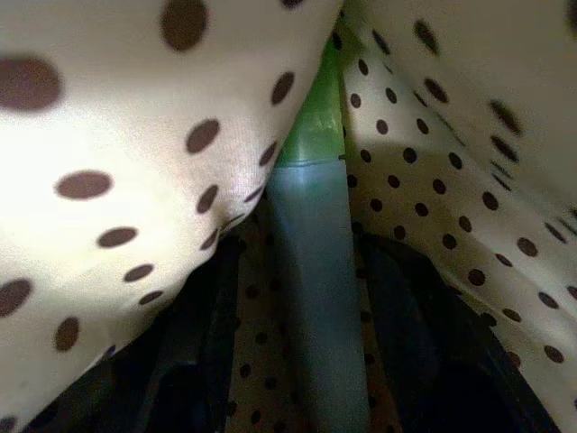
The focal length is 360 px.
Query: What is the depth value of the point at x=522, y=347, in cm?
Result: About 9.0cm.
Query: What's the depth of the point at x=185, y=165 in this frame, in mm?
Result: About 56mm.
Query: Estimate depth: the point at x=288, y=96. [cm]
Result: About 6.1cm.
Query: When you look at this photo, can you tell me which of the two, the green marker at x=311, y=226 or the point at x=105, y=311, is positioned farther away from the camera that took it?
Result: The green marker at x=311, y=226.
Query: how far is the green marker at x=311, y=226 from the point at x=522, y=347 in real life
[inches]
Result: About 2.5in.
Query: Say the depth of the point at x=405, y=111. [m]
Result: About 0.089m.
